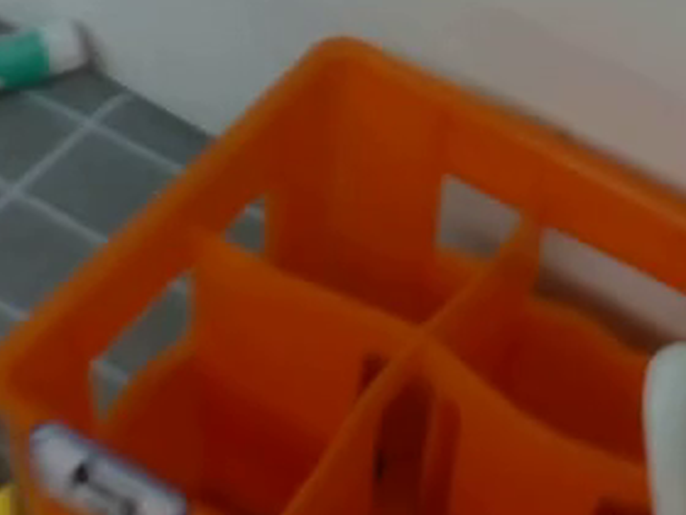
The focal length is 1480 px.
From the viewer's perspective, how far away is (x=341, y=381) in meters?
0.389

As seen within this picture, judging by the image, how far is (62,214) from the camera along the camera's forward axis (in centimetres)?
49.4

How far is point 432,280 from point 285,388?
0.196ft

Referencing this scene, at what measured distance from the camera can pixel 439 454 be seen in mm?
387

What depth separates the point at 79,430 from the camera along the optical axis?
357mm

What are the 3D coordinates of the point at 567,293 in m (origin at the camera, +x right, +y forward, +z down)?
(0.069, 0.454, 0.011)

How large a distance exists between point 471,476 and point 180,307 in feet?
0.447

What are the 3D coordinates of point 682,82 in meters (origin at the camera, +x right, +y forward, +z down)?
(0.093, 0.403, -0.048)

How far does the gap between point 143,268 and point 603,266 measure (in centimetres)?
15.0

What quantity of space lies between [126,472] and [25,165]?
0.689 ft

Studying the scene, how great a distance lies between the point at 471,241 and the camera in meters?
0.455

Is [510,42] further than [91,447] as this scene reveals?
Yes

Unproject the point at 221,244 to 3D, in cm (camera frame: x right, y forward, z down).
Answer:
(-3.0, 37.4, -0.3)

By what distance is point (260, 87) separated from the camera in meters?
0.514

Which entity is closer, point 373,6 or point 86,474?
point 86,474

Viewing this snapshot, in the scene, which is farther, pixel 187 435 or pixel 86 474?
pixel 187 435

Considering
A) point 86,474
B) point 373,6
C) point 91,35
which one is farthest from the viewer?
point 91,35

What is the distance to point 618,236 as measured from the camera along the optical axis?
0.390m

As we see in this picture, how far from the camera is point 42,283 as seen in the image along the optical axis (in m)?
0.477

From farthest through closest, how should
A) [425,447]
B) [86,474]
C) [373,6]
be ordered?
[373,6]
[425,447]
[86,474]

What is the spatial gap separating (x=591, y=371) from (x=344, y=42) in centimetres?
11.4

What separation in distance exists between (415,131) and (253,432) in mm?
96

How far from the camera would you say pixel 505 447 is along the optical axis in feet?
1.192
